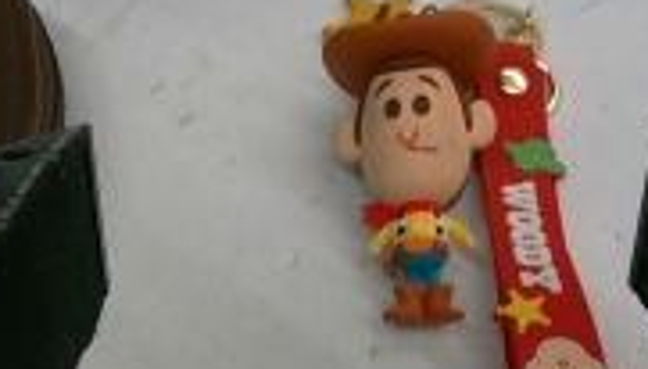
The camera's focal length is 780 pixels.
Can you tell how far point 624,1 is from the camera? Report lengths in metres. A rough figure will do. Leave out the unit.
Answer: 0.22
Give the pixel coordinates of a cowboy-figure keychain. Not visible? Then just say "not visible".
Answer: 417,180
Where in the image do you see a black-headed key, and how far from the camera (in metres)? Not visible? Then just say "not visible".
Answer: not visible
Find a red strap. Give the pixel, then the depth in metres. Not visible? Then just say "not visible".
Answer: 542,288, 0.15 m
